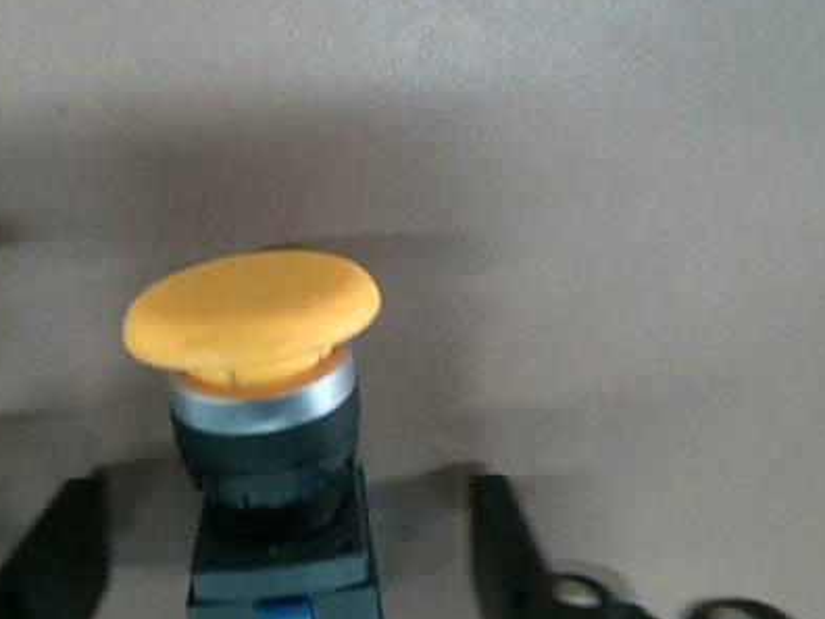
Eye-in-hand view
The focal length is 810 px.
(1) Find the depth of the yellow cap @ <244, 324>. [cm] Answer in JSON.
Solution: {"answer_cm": 12}
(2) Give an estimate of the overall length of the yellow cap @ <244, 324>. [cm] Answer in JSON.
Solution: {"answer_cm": 4}
